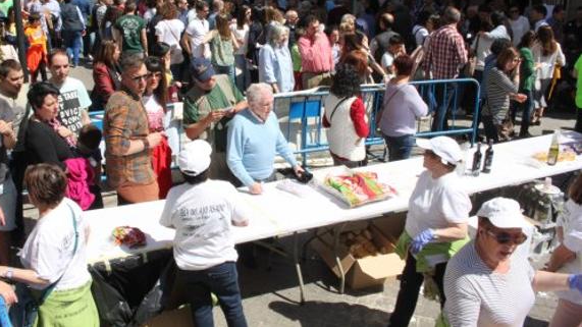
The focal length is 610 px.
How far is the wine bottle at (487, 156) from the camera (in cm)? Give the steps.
Endpoints: (491, 139), (485, 173)
Physical size ≈ 30.9 cm
Size in pixels = √((491 - 485)² + (173 - 139)²) = 35 px
Depth = focal length × physical size / size in pixels = 610 × 30.9 / 35 = 538.5 cm
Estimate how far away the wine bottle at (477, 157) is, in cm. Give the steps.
Endpoints: (479, 142), (474, 175)
Physical size ≈ 29.9 cm
Size in pixels = √((479 - 474)² + (175 - 142)²) = 33 px
Depth = focal length × physical size / size in pixels = 610 × 29.9 / 33 = 552.7 cm
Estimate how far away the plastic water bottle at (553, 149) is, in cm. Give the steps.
Endpoints: (558, 129), (551, 165)
Physical size ≈ 34.0 cm
Size in pixels = √((558 - 551)² + (165 - 129)²) = 37 px
Depth = focal length × physical size / size in pixels = 610 × 34.0 / 37 = 560.5 cm
